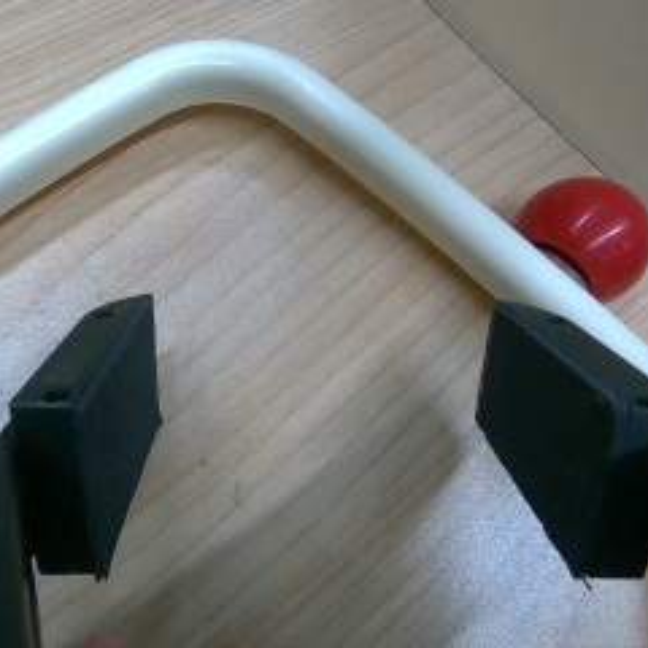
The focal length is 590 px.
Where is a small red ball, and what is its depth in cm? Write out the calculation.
Location: (589, 236)
Opposite edges: (546, 187), (644, 271)
Apparent size = sqrt((644 - 546)**2 + (271 - 187)**2) = 129 px
Actual size ~ 2.3 cm
Depth = focal length * actual size / apparent size = 590 * 2.3 / 129 = 10.5 cm
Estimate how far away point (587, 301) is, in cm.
10.1
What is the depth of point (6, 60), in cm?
12.9
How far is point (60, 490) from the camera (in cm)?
6.5
